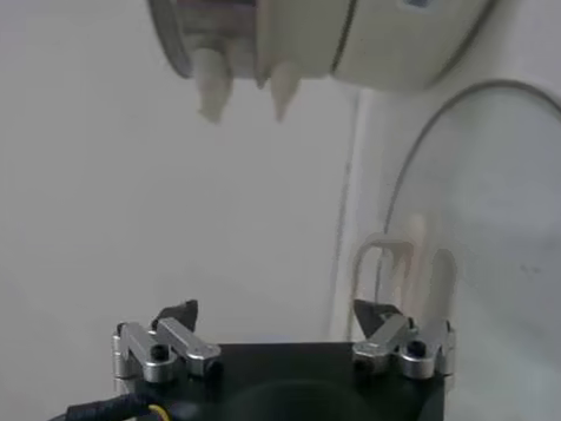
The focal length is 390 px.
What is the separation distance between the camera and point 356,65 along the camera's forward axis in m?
0.30

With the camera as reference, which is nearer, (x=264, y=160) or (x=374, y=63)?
(x=374, y=63)

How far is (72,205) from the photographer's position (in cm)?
64.4

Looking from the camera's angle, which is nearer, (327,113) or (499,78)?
(499,78)

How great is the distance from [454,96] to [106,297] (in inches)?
24.48

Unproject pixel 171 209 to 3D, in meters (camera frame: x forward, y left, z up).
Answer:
(0.651, 0.187, 0.002)

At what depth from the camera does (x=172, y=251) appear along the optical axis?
2.165ft

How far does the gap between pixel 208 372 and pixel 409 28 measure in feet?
0.79

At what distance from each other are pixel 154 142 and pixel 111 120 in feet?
0.26

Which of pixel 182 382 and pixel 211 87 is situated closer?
pixel 182 382

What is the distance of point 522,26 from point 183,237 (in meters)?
0.55

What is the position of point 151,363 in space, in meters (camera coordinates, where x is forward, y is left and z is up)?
(0.145, 0.050, -0.059)

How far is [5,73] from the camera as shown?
2.010 feet

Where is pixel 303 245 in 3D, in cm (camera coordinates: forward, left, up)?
(66.5, -3.7, -6.0)

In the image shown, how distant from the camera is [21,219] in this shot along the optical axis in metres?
0.64

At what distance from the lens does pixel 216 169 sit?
0.65 metres

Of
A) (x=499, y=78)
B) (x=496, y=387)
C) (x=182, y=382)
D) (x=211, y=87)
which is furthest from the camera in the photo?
(x=211, y=87)

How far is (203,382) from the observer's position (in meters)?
0.14

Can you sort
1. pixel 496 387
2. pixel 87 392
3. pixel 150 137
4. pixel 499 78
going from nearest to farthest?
pixel 496 387 < pixel 499 78 < pixel 150 137 < pixel 87 392

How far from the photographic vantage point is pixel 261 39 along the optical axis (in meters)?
0.27

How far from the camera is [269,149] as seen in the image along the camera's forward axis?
0.65 m

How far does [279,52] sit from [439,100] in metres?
0.14

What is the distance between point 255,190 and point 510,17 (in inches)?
18.16
